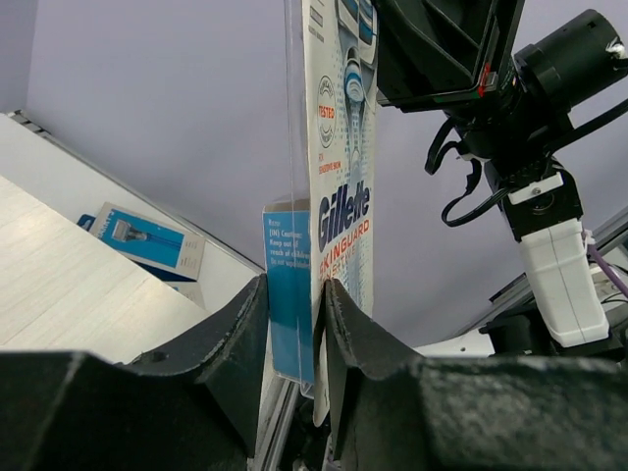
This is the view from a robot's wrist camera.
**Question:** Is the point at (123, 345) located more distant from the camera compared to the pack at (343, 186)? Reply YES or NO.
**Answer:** YES

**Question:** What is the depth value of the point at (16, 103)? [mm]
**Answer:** The depth is 763 millimeters.

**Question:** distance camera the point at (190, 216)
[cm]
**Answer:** I'd say 84.9 centimeters.

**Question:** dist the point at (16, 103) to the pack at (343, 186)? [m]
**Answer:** That's roughly 0.889 meters.

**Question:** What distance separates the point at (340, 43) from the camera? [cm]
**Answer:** Its depth is about 14.6 centimeters.

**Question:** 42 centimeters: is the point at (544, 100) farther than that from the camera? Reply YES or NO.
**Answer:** NO

